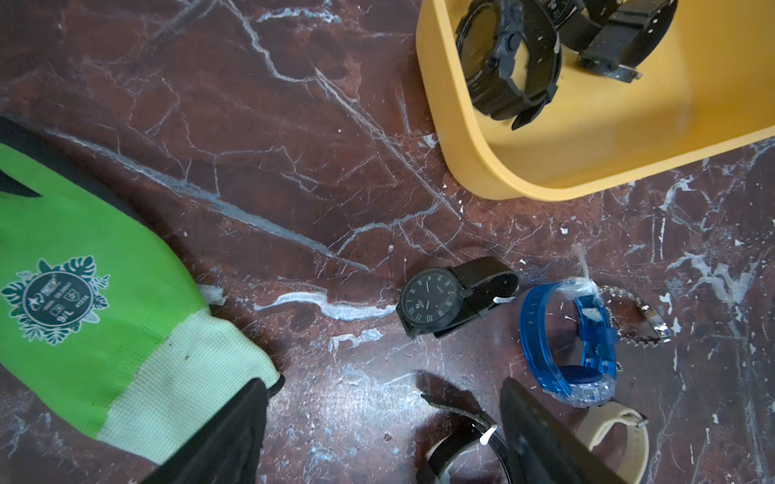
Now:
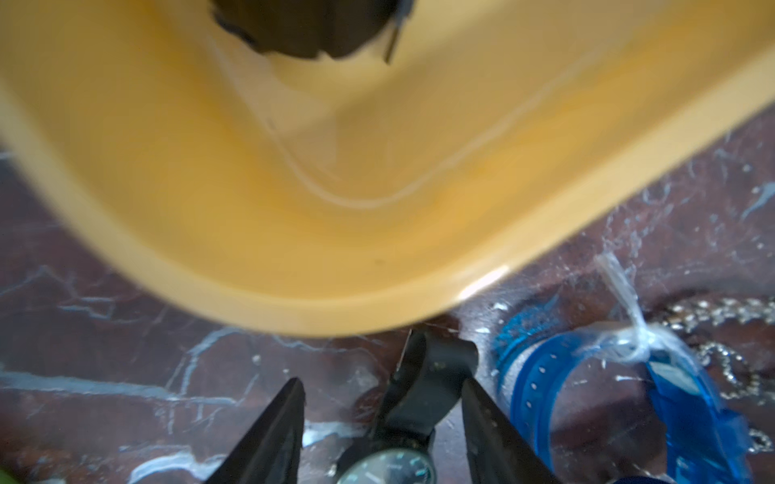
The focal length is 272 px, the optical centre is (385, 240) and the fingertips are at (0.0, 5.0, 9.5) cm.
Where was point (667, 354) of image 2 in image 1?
[592, 297]
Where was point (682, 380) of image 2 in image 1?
[595, 314]
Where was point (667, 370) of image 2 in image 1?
[589, 311]
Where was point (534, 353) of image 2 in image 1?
[535, 287]
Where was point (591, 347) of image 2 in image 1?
[565, 281]
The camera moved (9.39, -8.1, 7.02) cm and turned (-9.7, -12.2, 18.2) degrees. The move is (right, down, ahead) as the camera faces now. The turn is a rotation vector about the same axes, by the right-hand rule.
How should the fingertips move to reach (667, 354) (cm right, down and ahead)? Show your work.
Same point in image 1: (592, 297)
Lens distortion: small
Corrected for the turn = (592, 297) rotated by (9.7, 12.2, -18.2) degrees = (704, 166)
Disparity in y = 166 - 354 = -188 px
Pixels from centre = 166 - 240 = -74 px
Depth = (focal length * move down - pixels from centre * move ahead) / disparity = (272 * (-8.1) - (-74) * 7.02) / (-188) = (-2203.2 - (-519.48)) / (-188) = -1683.72 / (-188) = 9.0 cm
Right of the camera ≈ 9.4 cm
Down from the camera ≈ 3.5 cm
From the fingertips = (right, down, depth) - fingertips = (9.4, 3.5, 9.0) - (0.0, 5.0, 9.5) = (9.4, -1.5, -0.5) cm
Between the fingers? no
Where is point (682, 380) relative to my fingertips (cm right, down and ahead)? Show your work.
Same point in image 1: (595, 314)
Lens distortion: small
Corrected for the turn = (595, 314) rotated by (9.7, 12.2, -18.2) degrees = (712, 184)
Disparity in y = 184 - 380 = -196 px
Pixels from centre = 184 - 240 = -56 px
Depth = (focal length * move down - pixels from centre * move ahead) / disparity = (272 * (-8.1) - (-56) * 7.02) / (-196) = (-2203.2 - (-393.12)) / (-196) = -1810.08 / (-196) = 9.2 cm
Right of the camera ≈ 10.1 cm
Down from the camera ≈ 4.5 cm
From the fingertips = (right, down, depth) - fingertips = (10.1, 4.5, 9.2) - (0.0, 5.0, 9.5) = (10.1, -0.5, -0.3) cm
Between the fingers? no
